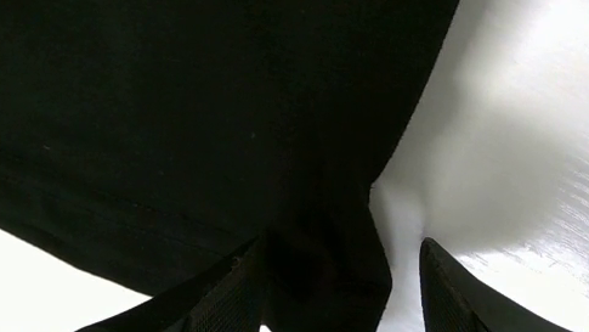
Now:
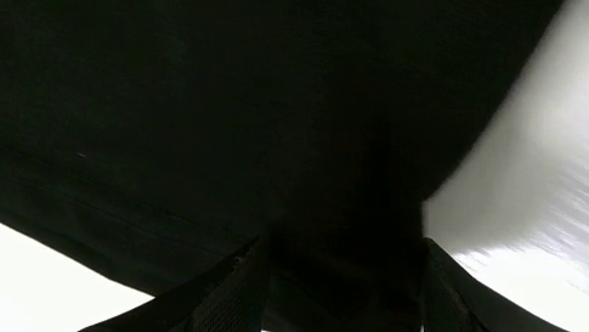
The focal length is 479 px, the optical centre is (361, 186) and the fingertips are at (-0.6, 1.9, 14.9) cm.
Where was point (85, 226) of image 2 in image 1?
[57, 218]
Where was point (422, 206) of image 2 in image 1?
[376, 186]
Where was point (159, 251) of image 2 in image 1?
[127, 240]
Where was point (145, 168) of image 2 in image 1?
[108, 159]
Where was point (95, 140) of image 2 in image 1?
[60, 133]
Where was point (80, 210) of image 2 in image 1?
[47, 202]
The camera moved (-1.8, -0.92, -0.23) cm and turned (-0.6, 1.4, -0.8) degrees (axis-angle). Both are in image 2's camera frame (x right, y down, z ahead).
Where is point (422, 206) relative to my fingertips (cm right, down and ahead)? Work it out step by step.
Match in image 1: (376, 186)
Lens distortion: small
With the camera's turn undone = (376, 186) rotated by (0.6, -1.4, 0.8) degrees = (364, 181)
Parallax in x = 364 − 422 = -58 px
Pixels from centre = 364 − 361 = 3 px
Depth = (focal length × move right − pixels from centre × move ahead) / parallax = (479 × (-1.8) − 3 × (-0.23)) / (-58) = (-862.2 − (-0.69)) / (-58) = -861.51 / (-58) = 14.9 cm
Right of the camera = (x − centre x) × depth / focal length = (422 − 361) × 14.9 / 479 = 1.9 cm
Down from the camera = (y − centre y) × depth / focal length = (206 − 186) × 14.9 / 479 = 0.6 cm
From the fingertips = (right, down, depth) − fingertips = (1.9, 0.6, 14.9) − (-0.6, 1.9, 14.9) = (2.5, -1.3, 0.0) cm
Between the fingers? maybe
